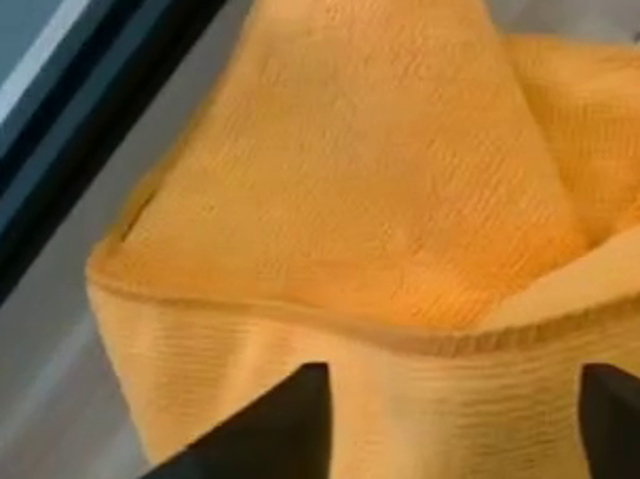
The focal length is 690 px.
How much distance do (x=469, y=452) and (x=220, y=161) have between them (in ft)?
0.336

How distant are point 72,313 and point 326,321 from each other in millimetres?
86

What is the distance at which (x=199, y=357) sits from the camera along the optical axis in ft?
0.572

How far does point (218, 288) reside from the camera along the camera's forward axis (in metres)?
0.179

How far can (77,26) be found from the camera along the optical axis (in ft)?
0.617

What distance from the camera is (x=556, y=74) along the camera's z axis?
16.2 centimetres

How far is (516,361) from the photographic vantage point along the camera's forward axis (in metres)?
0.111

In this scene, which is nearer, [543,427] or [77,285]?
[543,427]

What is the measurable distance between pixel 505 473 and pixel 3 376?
0.151 m

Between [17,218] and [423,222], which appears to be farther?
[17,218]

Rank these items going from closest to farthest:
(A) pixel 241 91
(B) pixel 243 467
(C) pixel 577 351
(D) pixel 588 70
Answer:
(B) pixel 243 467 → (C) pixel 577 351 → (D) pixel 588 70 → (A) pixel 241 91

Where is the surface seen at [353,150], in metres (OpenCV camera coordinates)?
(0.009, -0.021, 0.165)

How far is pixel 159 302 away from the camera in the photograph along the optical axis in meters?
0.179

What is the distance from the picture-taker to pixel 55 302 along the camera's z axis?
0.659 feet

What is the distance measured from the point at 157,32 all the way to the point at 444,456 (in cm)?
12.8

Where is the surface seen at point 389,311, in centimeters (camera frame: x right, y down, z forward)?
(1.8, 1.8, 16.8)

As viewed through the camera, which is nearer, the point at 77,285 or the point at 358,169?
the point at 358,169

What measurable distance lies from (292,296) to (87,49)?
8.2 centimetres

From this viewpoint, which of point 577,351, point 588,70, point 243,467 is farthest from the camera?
point 588,70

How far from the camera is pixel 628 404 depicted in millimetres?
83

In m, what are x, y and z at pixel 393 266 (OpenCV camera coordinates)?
(0.018, 0.007, 0.166)

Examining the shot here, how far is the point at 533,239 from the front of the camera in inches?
6.11

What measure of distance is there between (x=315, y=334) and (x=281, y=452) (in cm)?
7.8
